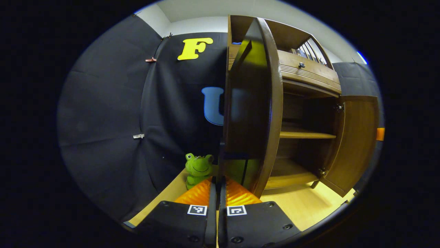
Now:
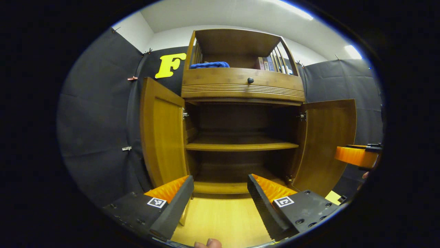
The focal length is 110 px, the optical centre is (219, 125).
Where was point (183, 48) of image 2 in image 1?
[208, 33]
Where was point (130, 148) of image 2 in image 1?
[142, 136]
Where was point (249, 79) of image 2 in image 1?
[300, 63]
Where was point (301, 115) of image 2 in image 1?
[340, 107]
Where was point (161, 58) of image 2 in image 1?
[184, 41]
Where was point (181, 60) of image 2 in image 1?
[207, 44]
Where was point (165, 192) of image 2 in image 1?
on the gripper
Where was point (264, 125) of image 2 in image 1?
[296, 116]
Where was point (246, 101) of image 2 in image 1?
[297, 84]
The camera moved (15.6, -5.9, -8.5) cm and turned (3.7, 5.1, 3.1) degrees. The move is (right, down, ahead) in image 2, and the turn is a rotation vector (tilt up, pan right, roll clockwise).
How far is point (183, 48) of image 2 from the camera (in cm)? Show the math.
In image 1: (208, 33)
Lens distortion: too large to triangulate
Depth ≈ 88.7 cm
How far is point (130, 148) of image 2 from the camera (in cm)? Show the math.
In image 1: (142, 136)
Lens distortion: too large to triangulate
Depth ≈ 76.9 cm
